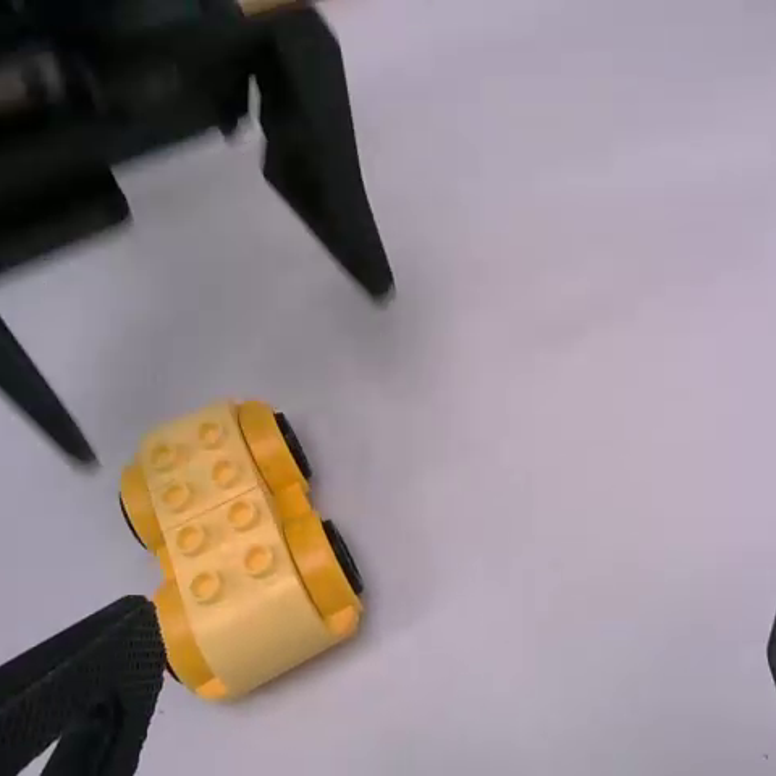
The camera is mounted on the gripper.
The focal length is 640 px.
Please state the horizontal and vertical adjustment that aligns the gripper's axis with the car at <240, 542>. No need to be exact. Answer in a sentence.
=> The gripper should go 7 centimetres to the left and 5 centimetres down.
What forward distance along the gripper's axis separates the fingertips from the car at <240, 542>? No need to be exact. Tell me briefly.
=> Looks like 8 centimetres.
